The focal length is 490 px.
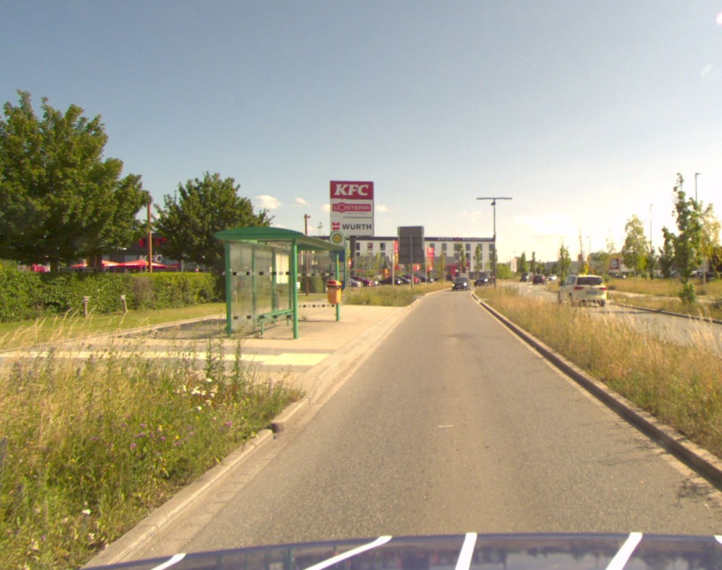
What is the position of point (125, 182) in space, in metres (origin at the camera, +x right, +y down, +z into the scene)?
(-7.47, -3.41, 18.61)

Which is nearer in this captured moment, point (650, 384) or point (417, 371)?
point (650, 384)

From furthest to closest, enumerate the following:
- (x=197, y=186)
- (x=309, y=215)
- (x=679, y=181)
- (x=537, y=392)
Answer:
(x=309, y=215)
(x=197, y=186)
(x=679, y=181)
(x=537, y=392)

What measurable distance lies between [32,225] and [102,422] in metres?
13.9

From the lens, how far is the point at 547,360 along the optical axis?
878 centimetres

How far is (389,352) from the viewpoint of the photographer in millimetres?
11577

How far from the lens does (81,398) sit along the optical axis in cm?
475

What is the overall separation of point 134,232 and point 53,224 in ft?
7.09

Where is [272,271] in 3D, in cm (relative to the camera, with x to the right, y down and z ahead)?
(-230, -38, 1490)

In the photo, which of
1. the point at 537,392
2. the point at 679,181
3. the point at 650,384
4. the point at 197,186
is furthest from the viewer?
the point at 197,186

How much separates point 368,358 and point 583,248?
31029 millimetres

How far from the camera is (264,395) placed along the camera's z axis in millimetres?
6133

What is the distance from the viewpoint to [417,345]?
12325 mm

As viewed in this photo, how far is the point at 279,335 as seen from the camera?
1332 centimetres

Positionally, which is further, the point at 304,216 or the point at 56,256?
the point at 304,216

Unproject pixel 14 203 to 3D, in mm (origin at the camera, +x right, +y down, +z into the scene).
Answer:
(-8896, -2163, 15623)

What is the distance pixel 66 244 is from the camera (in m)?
16.4

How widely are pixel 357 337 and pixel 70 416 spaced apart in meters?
8.69

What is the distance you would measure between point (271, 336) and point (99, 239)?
657 cm

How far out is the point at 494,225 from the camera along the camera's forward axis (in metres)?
33.3

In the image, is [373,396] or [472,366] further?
[472,366]

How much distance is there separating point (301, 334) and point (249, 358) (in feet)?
12.1

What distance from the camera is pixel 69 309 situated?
1693 centimetres
